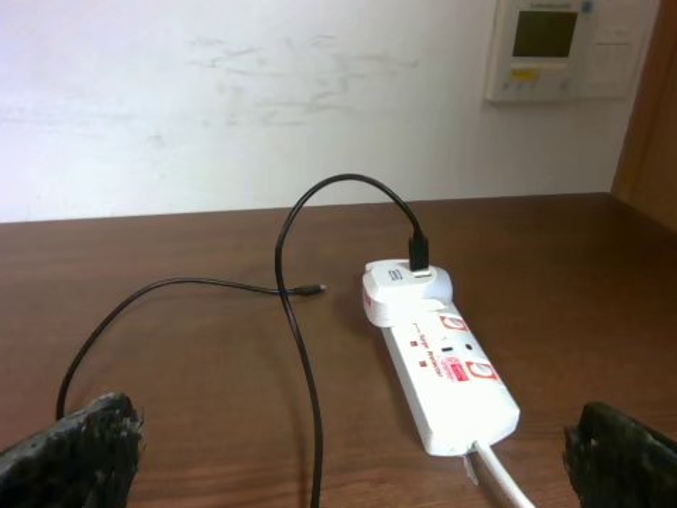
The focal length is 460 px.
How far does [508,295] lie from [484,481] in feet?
0.707

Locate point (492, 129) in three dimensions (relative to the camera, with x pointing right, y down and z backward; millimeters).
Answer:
(216, -174, -627)

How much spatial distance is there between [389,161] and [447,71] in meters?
0.136

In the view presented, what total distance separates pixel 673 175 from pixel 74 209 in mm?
782

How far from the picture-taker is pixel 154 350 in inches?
14.79

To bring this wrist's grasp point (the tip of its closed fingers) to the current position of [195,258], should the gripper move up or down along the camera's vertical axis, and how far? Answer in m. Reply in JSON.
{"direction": "up", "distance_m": 0.029}

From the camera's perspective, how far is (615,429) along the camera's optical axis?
7.9 cm

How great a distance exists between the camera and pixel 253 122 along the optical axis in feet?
1.874

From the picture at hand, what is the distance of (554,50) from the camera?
580 millimetres

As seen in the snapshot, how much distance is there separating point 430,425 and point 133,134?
0.477 metres

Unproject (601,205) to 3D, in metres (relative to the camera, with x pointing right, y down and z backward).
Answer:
(0.391, -0.072, -0.659)

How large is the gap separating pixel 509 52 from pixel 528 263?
0.908 feet

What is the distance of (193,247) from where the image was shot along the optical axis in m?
0.529

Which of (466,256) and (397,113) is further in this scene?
(397,113)

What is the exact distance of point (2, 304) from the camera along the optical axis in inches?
16.95

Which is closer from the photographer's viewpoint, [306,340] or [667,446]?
[667,446]

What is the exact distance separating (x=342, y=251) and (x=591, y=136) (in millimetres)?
430

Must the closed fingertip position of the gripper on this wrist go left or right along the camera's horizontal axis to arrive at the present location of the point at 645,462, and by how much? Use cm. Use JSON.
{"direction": "right", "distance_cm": 4.5}

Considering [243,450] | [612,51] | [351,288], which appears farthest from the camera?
[612,51]

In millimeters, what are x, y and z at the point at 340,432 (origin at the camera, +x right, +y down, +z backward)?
(2, 118, -303)

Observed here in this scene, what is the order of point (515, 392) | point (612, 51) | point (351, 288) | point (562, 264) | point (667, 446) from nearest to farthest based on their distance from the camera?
point (667, 446)
point (515, 392)
point (351, 288)
point (562, 264)
point (612, 51)

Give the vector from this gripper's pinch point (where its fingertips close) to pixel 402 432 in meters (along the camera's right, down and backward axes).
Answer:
(0.039, 0.084, -0.208)

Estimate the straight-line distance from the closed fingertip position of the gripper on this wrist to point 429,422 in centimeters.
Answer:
20.7

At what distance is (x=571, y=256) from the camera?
52.1 centimetres

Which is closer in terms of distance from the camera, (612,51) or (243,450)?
(243,450)

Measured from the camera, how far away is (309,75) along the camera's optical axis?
21.87 inches

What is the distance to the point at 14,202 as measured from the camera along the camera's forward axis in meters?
0.568
